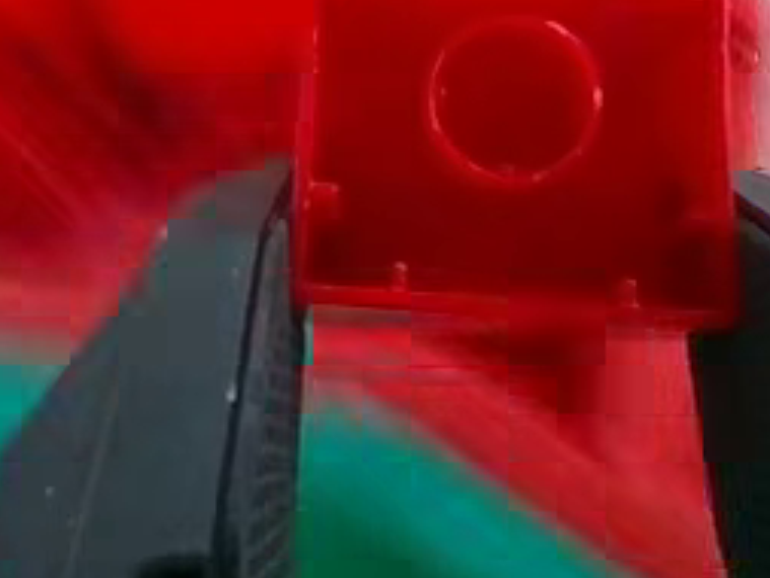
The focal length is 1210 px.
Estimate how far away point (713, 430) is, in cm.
8.5
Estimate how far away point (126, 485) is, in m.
0.061
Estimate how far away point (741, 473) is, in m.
0.079
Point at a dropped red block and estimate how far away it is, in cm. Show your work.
Location: (515, 89)
Edge pixels: (306, 94), (729, 115)
Apparent size = √((729 − 306)² + (115 − 94)²) = 424 px
Physical size ≈ 3.2 cm
Distance from the camera = focal length × physical size ÷ apparent size = 1210 × 3.2 ÷ 424 = 9.1 cm
